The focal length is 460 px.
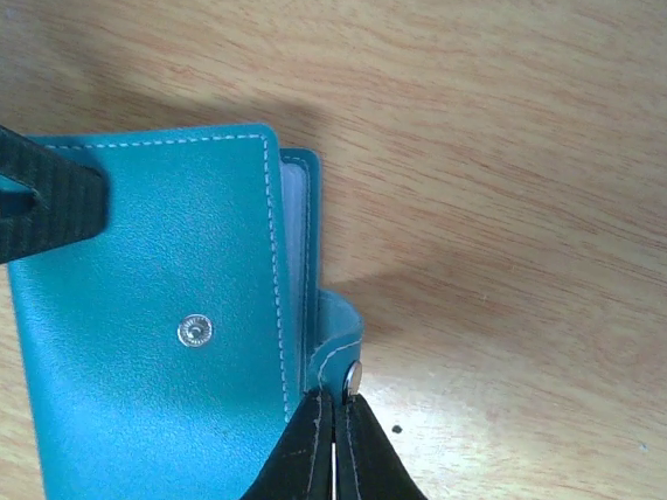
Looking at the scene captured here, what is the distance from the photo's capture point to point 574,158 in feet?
0.419

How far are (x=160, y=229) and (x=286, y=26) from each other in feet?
0.229

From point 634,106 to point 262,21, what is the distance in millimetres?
107

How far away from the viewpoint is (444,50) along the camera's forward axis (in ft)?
0.424

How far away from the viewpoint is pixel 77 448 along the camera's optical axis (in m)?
0.116

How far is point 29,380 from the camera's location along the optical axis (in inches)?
4.60

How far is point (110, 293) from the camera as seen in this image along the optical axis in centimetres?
11.4

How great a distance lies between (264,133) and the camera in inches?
4.41

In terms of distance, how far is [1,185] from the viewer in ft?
0.354

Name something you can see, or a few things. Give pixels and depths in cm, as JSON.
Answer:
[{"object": "card holder", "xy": [147, 331], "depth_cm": 11.4}]

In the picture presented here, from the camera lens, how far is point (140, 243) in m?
0.113

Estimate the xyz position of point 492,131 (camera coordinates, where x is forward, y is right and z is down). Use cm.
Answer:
(13.0, 4.5, -3.3)

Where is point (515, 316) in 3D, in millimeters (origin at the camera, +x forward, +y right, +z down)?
(134, 53, 19)

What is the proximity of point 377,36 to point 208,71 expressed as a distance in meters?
0.051

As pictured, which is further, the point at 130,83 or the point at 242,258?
the point at 130,83

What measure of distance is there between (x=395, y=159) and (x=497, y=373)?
0.230 ft
